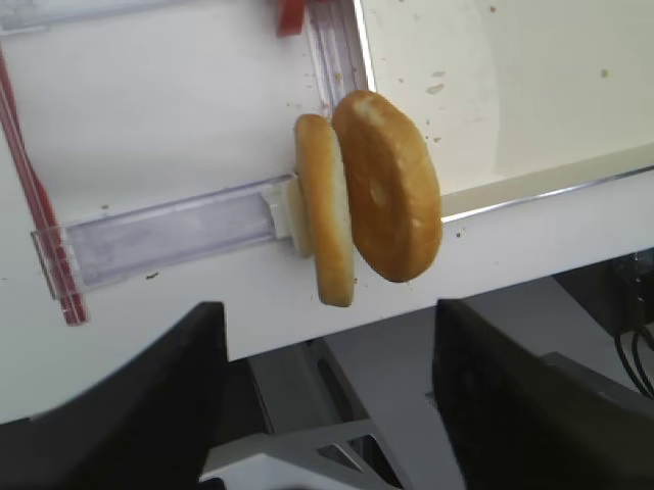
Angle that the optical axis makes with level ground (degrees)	73°
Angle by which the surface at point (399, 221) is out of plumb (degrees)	8°
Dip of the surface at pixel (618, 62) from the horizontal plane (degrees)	1°
